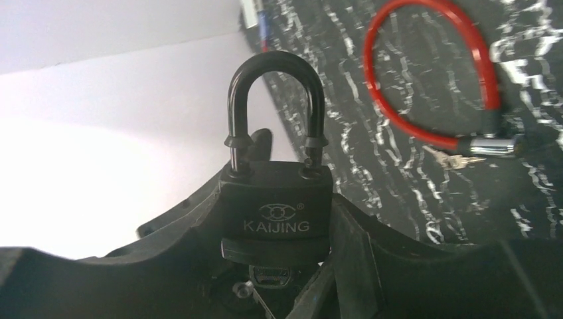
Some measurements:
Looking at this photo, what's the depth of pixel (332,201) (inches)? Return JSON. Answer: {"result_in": 5.2}
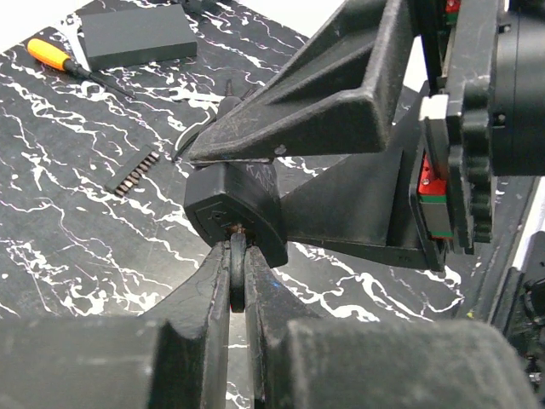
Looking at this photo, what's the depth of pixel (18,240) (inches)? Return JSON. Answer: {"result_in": 14.8}
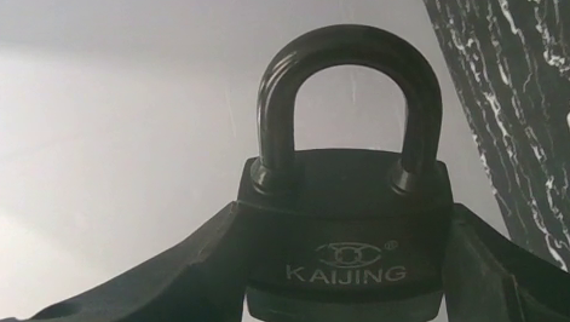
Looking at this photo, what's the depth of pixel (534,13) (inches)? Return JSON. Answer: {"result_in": 19.7}
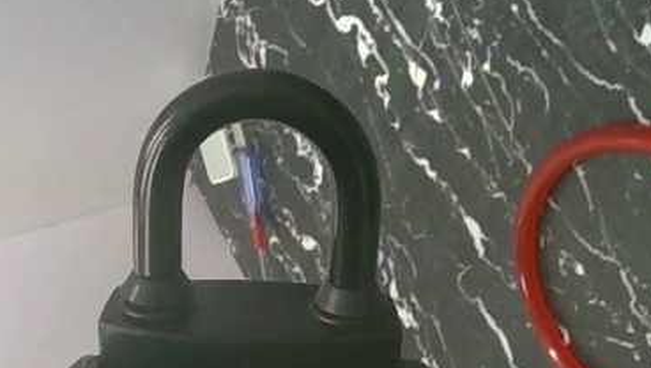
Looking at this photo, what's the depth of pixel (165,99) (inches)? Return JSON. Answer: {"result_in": 32.9}
